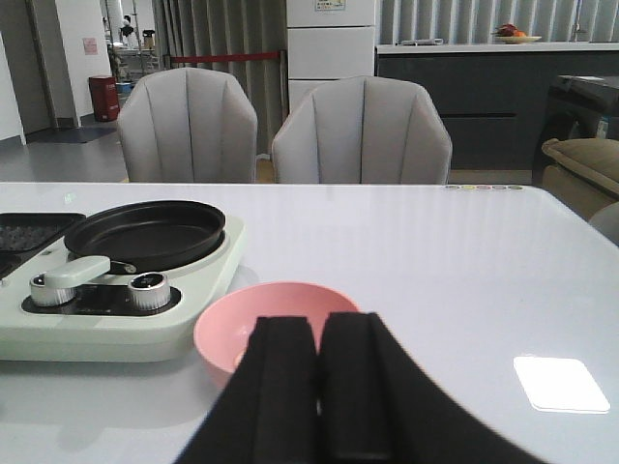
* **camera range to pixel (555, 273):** 566 millimeters
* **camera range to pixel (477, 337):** 448 millimeters
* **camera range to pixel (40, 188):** 917 millimeters
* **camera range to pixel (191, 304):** 397 millimeters
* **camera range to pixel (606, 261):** 591 millimeters
